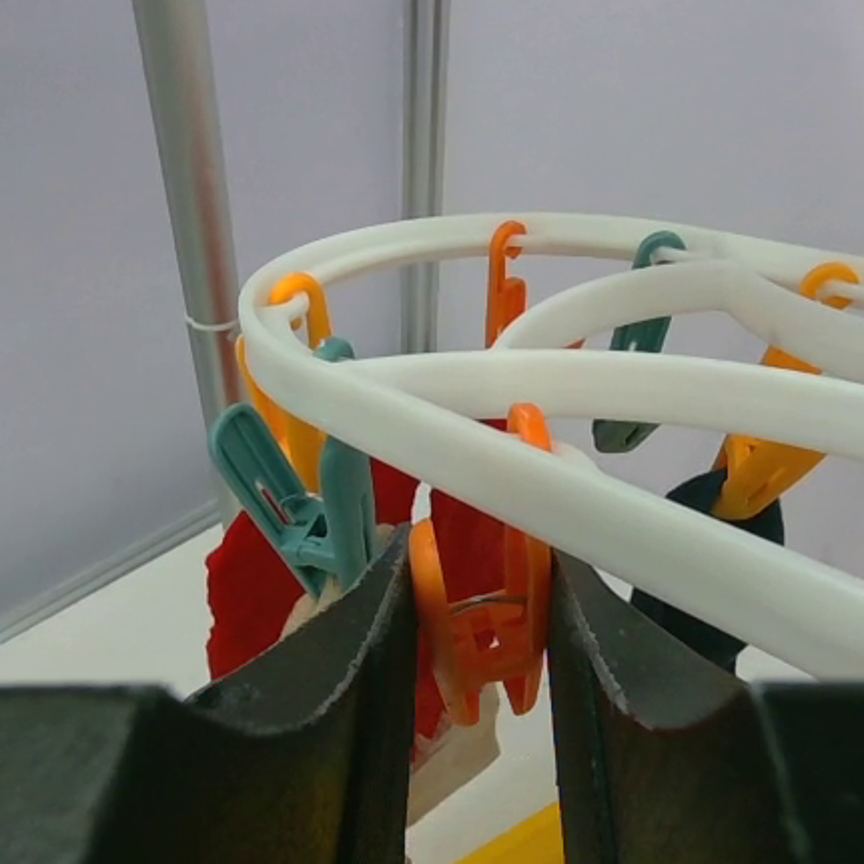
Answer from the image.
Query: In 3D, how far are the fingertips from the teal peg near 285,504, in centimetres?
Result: That's about 4.8 centimetres.
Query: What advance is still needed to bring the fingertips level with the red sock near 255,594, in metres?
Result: I'd say 0.020 metres.
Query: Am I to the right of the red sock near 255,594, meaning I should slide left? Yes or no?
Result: yes
